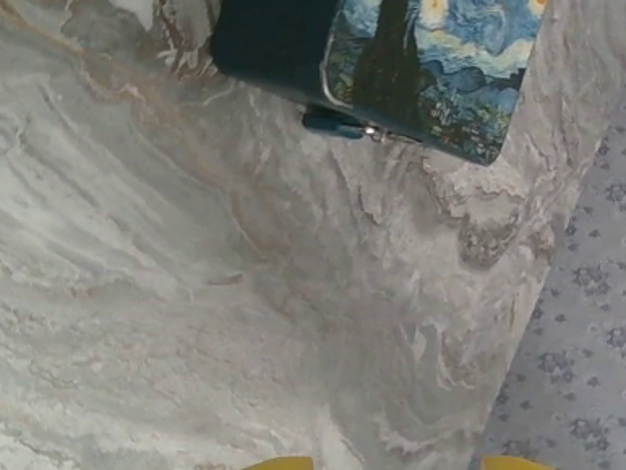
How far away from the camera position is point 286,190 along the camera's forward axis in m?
0.37

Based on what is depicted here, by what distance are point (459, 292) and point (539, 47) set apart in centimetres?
23.0

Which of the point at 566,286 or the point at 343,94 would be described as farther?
the point at 566,286

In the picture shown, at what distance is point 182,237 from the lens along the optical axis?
0.33m

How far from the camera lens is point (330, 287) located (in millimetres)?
423

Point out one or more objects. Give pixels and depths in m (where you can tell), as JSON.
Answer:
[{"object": "tiny blue-teal padlock", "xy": [334, 122]}, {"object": "grey marbled worktop", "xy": [106, 268], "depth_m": 0.299}, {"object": "Starry-Night-painted box", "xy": [428, 7], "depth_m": 0.293}]

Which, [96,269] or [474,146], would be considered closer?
[96,269]

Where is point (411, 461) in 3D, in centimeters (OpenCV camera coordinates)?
(9.3, 21.4, 58.9)

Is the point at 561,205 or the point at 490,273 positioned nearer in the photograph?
the point at 490,273

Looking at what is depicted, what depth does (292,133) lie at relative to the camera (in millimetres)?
360

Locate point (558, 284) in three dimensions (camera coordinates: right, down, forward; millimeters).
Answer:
(313, 63, 780)

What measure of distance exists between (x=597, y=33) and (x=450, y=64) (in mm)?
410

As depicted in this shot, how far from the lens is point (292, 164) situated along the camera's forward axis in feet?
1.20

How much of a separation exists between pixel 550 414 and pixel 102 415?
22.93 inches

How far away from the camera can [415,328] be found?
1.717 feet

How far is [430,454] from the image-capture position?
618 mm

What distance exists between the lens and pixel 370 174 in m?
0.42

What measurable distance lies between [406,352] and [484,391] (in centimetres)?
20.1
